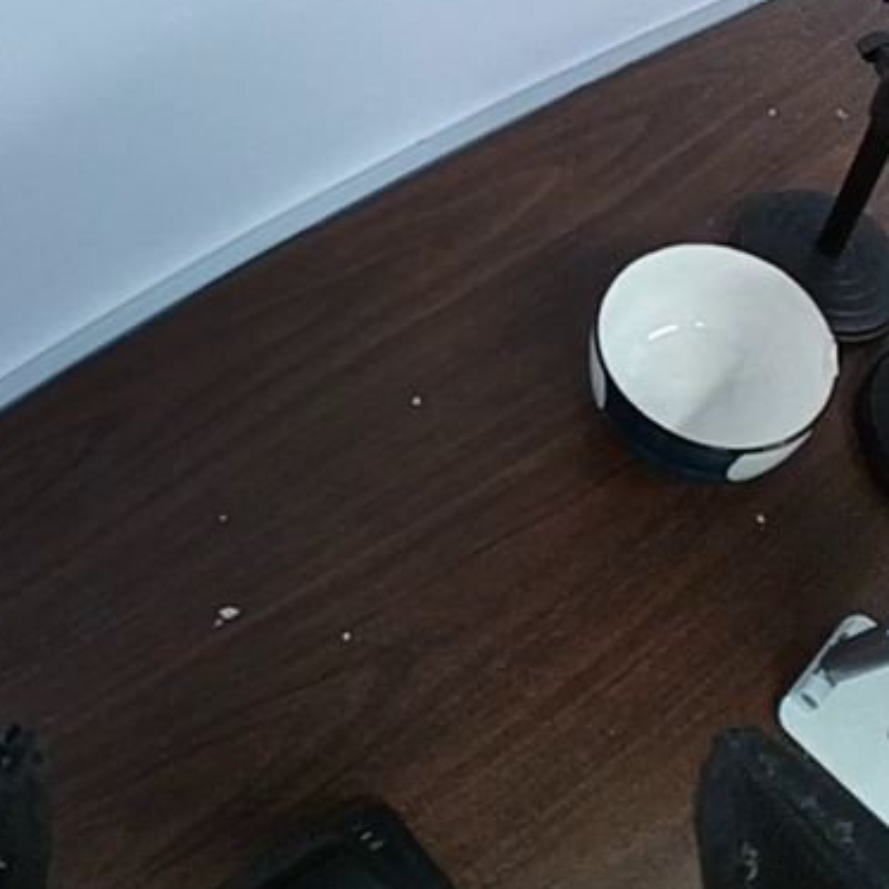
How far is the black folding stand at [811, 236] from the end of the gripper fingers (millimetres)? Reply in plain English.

Right now, the black folding stand at [811, 236] is 424 millimetres from the gripper tips.

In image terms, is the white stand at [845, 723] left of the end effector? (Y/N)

N

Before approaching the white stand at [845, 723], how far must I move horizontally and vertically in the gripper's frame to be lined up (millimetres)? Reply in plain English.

The in-plane displacement from the gripper axis to the white stand at [845, 723] amounts to 204 millimetres to the right and 168 millimetres down.

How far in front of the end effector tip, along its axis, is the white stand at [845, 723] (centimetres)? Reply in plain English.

Counting only the direction the gripper points, the white stand at [845, 723] is ahead of the jaw tips by 13.1 centimetres.

